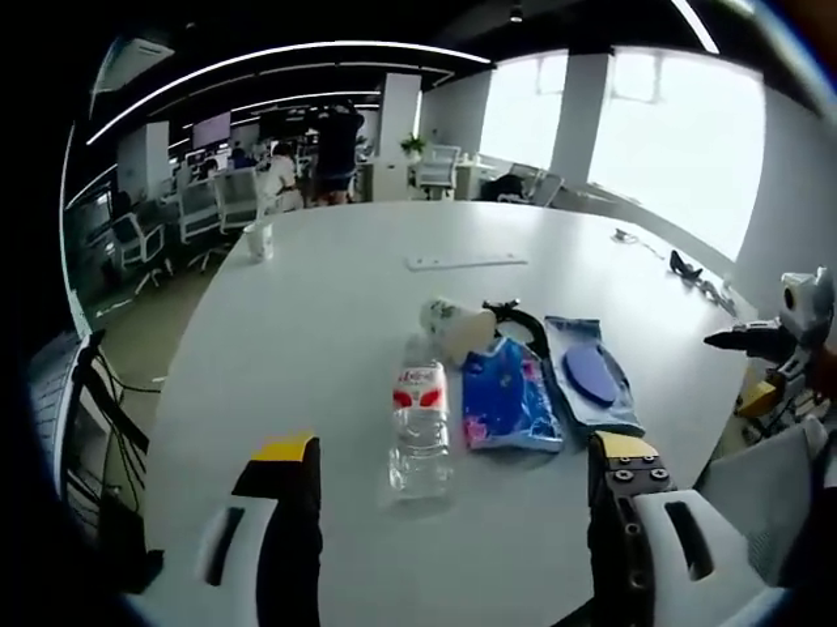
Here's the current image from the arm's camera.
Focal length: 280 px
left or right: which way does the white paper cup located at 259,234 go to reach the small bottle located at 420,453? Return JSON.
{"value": "right"}

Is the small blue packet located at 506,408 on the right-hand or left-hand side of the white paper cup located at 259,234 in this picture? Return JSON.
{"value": "right"}

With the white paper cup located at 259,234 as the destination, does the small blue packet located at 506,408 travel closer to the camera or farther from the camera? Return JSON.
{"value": "farther"}

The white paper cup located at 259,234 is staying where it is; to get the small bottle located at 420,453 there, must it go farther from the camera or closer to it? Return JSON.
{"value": "farther"}

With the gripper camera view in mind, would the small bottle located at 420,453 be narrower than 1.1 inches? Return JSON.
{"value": false}

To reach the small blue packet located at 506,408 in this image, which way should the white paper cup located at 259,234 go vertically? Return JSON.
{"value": "down"}

